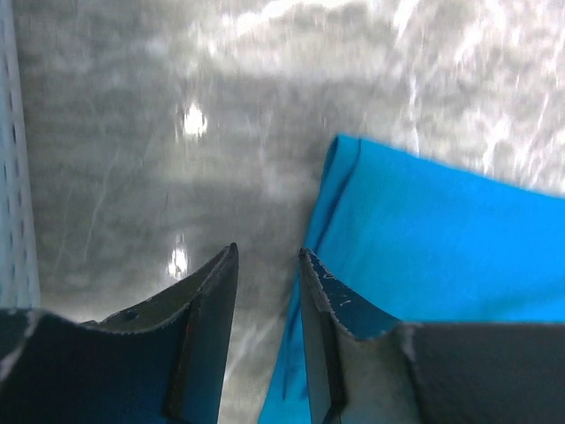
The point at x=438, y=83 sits 6 inches from the camera.
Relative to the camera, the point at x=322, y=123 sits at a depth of 6 inches.
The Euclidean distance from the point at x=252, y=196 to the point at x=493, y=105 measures 5 inches.
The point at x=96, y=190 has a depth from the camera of 6 inches.
